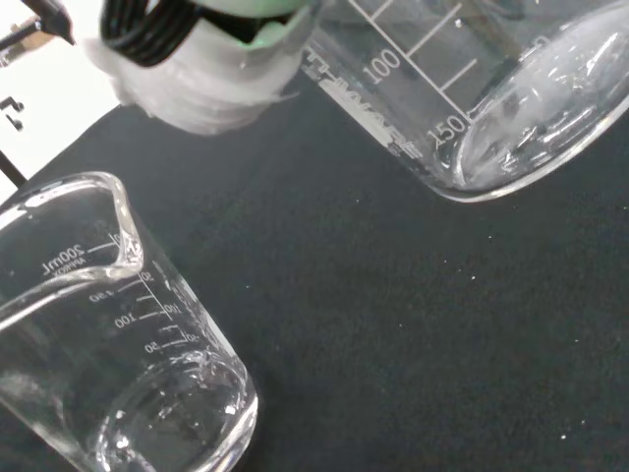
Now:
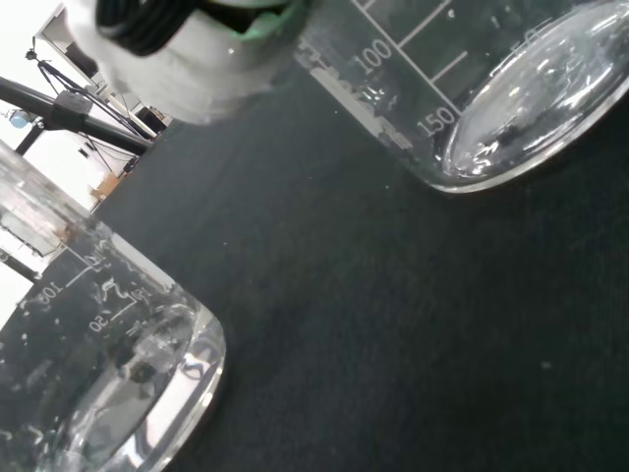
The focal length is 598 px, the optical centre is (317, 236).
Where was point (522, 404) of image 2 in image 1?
out of view
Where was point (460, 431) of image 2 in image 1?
out of view
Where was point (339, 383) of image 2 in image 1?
out of view
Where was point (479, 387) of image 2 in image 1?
out of view
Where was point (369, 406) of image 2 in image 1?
out of view
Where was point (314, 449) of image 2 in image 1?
out of view
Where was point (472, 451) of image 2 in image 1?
out of view
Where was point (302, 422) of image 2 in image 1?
out of view
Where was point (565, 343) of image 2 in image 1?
out of view
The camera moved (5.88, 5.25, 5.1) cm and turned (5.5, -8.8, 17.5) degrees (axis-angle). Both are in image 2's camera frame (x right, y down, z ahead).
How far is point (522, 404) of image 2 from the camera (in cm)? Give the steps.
Same point in image 1: out of view, so can't triangulate
Depth ~ 8.9 cm
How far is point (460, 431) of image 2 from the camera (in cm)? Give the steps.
Same point in image 1: out of view, so can't triangulate
Depth ~ 9.3 cm
